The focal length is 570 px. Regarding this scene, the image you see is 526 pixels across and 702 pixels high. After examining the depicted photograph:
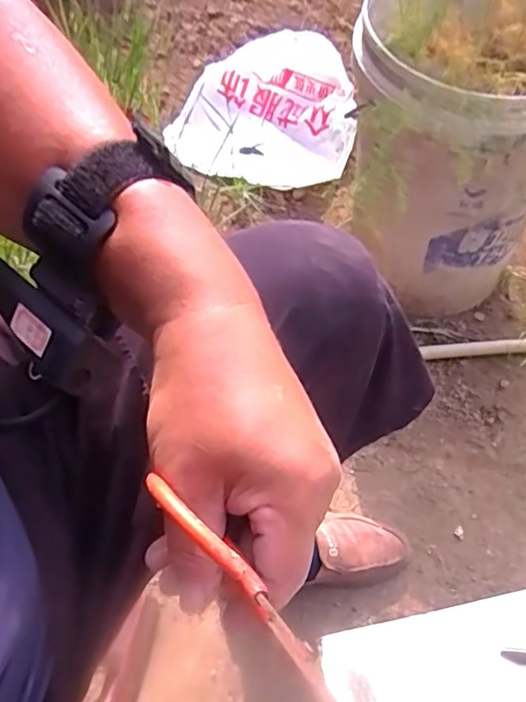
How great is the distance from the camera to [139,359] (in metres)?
0.37

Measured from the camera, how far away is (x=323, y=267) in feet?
1.27

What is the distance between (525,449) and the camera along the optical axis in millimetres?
812

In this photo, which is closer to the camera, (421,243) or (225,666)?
(225,666)

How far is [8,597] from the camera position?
10.70 inches

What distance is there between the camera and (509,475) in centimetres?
78.7

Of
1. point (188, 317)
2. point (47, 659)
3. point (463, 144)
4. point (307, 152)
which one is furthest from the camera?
point (307, 152)

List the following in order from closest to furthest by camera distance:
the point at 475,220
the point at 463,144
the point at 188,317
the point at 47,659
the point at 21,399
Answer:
the point at 188,317, the point at 47,659, the point at 21,399, the point at 463,144, the point at 475,220

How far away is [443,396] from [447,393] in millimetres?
11

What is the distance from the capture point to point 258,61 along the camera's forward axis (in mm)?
1283

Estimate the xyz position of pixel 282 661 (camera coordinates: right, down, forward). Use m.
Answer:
(0.023, 0.394, 0.649)

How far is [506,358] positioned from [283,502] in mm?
781

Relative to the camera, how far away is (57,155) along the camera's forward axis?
0.901ft

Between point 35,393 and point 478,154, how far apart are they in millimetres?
581

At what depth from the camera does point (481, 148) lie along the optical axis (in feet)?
2.33

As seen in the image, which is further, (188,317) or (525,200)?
(525,200)

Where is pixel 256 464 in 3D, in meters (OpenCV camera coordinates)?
(-0.002, 0.046, 0.219)

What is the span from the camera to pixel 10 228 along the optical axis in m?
0.31

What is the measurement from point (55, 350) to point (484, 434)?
711mm

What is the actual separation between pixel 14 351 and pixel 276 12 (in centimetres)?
132.7

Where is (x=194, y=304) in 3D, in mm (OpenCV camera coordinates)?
(-26, -14, 244)

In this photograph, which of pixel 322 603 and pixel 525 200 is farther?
pixel 525 200

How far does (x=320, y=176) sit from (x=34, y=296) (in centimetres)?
91.5
